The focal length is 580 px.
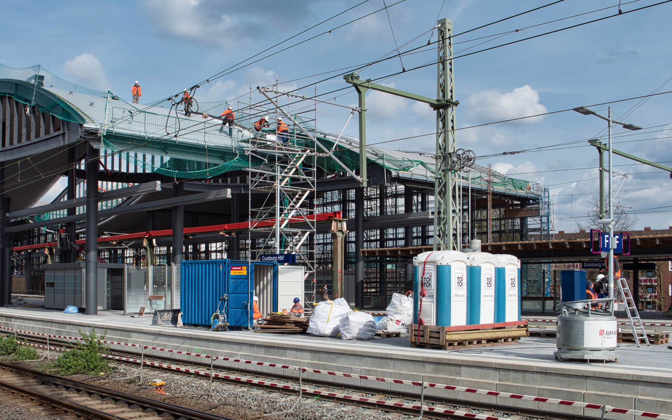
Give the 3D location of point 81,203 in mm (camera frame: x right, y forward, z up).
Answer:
(-13907, 31516, 329)

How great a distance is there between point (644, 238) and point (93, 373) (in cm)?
2329

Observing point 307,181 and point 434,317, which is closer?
point 434,317

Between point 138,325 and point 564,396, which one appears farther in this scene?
point 138,325

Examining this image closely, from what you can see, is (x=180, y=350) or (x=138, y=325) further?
(x=138, y=325)

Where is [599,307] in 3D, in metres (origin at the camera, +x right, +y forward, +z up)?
(6.94, 15.17, -2.55)

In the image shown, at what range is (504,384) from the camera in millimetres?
10734

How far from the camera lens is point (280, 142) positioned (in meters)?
30.4

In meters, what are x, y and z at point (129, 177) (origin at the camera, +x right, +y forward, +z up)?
(-14.39, 40.22, 2.26)

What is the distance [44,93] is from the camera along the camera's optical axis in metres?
29.1

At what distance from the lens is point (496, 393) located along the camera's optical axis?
34.8ft

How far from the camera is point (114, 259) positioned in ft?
247

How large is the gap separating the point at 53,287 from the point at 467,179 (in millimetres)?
27216

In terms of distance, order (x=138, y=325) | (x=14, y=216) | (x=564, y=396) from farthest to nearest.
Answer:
(x=14, y=216)
(x=138, y=325)
(x=564, y=396)

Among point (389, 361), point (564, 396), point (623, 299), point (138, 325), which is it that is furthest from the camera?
point (138, 325)

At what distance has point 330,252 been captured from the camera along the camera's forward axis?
54.5m

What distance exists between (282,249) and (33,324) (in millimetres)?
11575

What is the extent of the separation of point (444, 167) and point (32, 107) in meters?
26.2

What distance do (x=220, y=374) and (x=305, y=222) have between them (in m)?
16.5

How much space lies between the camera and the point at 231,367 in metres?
15.6

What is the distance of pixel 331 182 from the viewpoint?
122 feet

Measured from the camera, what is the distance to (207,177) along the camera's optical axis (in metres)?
34.6

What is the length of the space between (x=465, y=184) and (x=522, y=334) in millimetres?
25180
